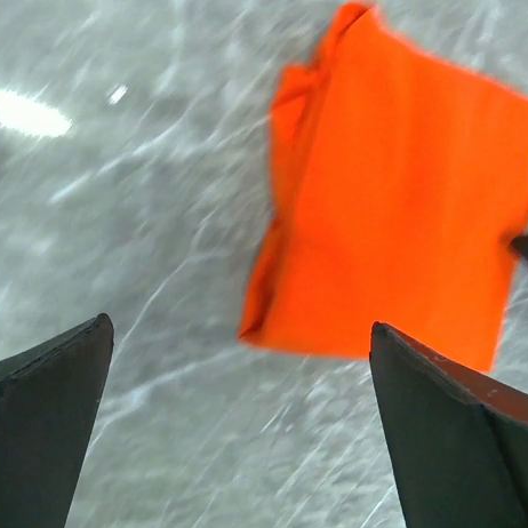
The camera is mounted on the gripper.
Query: How far should I advance the hand so its fingertips are level with the orange fabric at (405, 188) in centimeters?
Result: About 15.6 cm.
Query: Where is the orange fabric at (405, 188) left-right relative to the gripper fingers, and how far in centimeters?
Result: 10.2 cm to the right.
